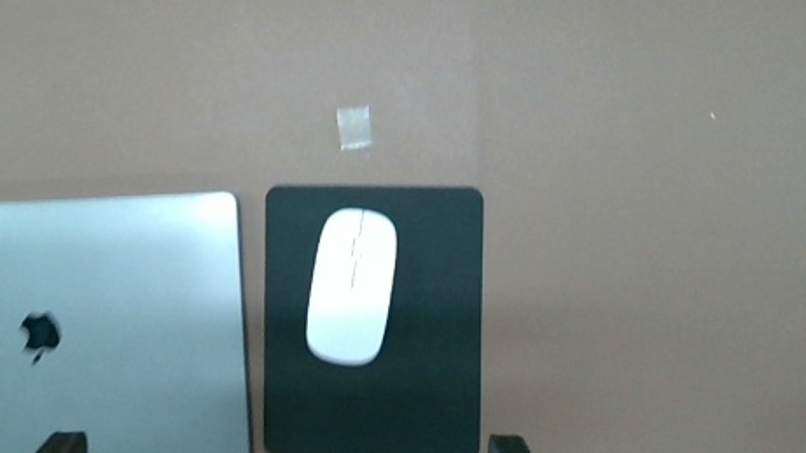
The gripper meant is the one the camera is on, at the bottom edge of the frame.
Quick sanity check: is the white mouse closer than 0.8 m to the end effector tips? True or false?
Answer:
True.
